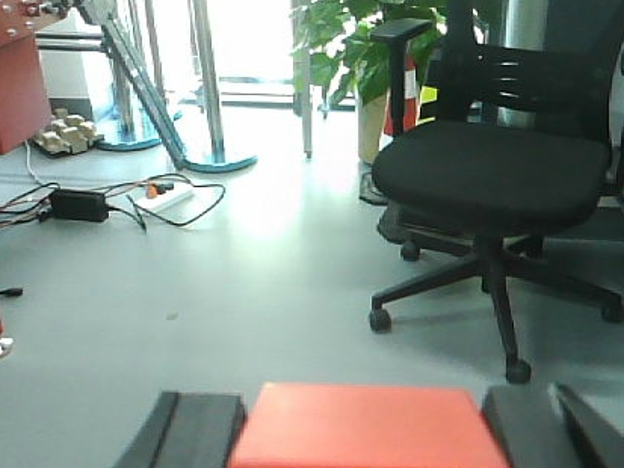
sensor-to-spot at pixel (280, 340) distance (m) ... 1.86
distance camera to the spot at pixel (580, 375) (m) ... 1.70
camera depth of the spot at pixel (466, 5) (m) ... 1.99
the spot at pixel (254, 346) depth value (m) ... 1.84
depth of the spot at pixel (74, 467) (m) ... 1.50
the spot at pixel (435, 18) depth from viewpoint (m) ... 2.24
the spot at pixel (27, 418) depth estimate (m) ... 1.64
